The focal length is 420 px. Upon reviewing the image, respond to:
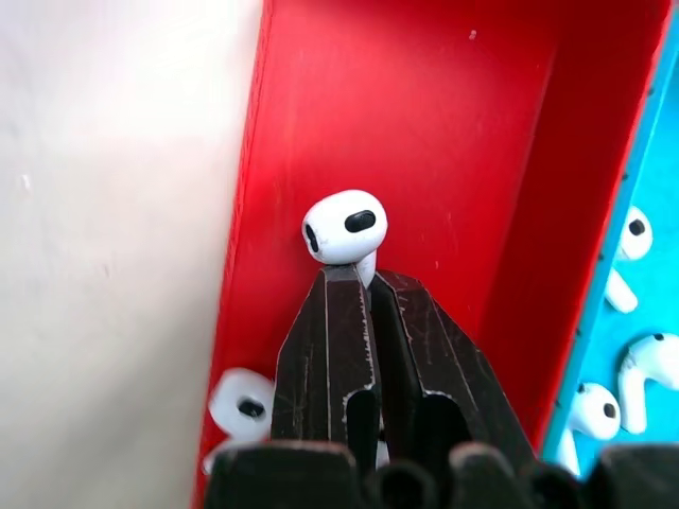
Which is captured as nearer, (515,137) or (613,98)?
(613,98)

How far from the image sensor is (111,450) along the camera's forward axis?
11.0 centimetres

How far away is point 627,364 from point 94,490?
152 mm

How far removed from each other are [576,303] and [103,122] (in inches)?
4.44

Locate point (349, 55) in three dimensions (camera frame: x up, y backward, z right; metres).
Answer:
(0.048, -0.100, 0.004)

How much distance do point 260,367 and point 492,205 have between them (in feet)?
0.244

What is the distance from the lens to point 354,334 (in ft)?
0.223

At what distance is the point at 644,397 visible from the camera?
0.406ft

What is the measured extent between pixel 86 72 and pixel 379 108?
0.069 metres

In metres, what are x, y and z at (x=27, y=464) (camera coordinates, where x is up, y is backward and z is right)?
(-0.055, -0.108, -0.080)

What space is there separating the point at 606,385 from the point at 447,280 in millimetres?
59

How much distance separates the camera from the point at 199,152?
10.2 centimetres

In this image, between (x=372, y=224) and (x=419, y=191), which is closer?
(x=372, y=224)

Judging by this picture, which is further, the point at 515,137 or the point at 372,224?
the point at 515,137

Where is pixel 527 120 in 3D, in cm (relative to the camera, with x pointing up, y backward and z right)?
(3.5, -10.8, 5.0)

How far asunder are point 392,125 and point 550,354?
64mm

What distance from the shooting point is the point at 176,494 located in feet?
0.373

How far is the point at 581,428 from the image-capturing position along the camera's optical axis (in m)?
0.117

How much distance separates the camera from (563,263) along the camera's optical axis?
3.54 inches

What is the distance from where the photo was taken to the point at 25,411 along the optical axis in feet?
0.349

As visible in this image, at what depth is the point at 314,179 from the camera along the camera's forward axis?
0.339 ft
